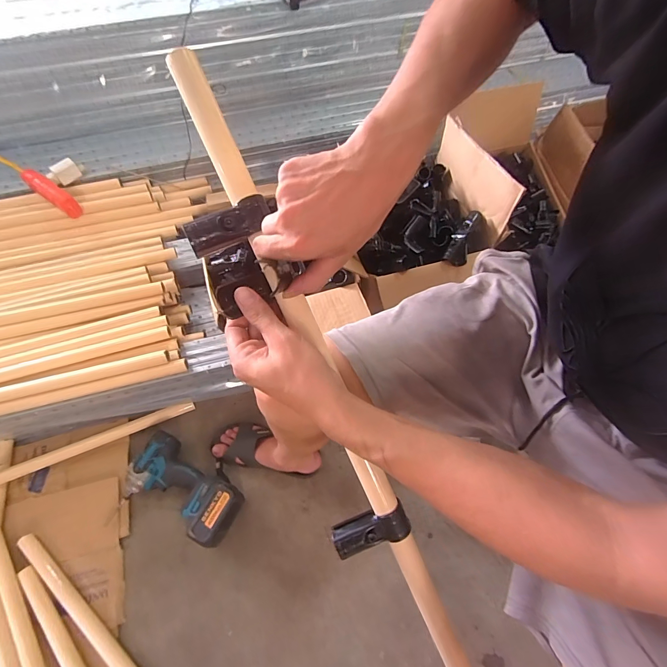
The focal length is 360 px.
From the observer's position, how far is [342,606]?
678 mm

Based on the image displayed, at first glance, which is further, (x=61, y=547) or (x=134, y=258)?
(x=134, y=258)

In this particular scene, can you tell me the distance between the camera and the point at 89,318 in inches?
30.96

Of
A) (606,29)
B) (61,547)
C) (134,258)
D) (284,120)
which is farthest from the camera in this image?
(284,120)

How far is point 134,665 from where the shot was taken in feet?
2.110

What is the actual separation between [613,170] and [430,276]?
0.468 metres

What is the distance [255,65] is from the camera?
3.362 feet

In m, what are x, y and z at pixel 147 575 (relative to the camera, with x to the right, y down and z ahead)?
(-0.377, 0.491, 0.728)

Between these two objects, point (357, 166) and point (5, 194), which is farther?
point (5, 194)

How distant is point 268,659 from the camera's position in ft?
2.090

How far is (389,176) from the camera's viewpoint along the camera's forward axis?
0.912 feet

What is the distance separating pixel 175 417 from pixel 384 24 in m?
1.240

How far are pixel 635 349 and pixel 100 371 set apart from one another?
2.753ft

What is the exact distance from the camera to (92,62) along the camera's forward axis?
2.927 ft

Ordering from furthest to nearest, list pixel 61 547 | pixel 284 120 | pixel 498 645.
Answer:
pixel 284 120
pixel 61 547
pixel 498 645

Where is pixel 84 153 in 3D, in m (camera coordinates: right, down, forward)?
(-0.696, -0.504, 1.003)

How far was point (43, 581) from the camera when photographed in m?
0.696

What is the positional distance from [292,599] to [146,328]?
2.051 ft

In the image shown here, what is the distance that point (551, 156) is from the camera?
3.066ft

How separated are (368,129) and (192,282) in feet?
2.663

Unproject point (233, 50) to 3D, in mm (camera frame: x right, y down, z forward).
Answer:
(-274, -771, 978)

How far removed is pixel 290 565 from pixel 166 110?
121.4cm

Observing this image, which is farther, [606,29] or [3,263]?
[3,263]
